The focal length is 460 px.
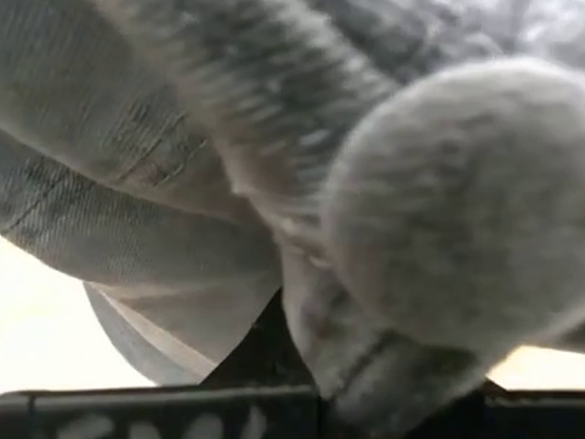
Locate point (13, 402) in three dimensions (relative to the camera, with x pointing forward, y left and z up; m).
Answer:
(0.035, 0.021, -0.014)

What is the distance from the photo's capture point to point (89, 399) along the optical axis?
0.035m

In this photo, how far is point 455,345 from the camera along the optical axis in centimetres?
6.6

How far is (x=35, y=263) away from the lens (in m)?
0.398

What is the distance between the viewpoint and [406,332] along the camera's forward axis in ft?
0.218

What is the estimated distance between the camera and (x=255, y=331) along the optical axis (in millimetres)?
75

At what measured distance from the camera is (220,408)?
3.6 centimetres

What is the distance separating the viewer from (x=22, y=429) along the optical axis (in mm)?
36

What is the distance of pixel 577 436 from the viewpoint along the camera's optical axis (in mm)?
37

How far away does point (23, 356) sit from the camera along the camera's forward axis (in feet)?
1.283

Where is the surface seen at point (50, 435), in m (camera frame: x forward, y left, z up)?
(0.036, 0.019, -0.017)

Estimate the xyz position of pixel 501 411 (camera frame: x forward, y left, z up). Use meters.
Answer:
(0.036, -0.016, -0.015)
